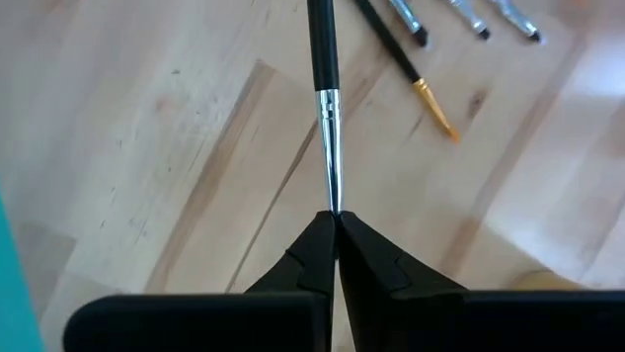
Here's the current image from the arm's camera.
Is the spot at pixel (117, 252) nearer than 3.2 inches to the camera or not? No.
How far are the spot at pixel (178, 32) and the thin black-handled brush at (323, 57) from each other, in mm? 100 millimeters.
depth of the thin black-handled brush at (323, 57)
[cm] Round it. 10 centimeters.
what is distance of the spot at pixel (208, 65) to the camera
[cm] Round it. 17 centimeters.
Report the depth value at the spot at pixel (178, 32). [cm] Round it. 16 centimeters.
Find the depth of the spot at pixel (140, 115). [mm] 169 millimeters.
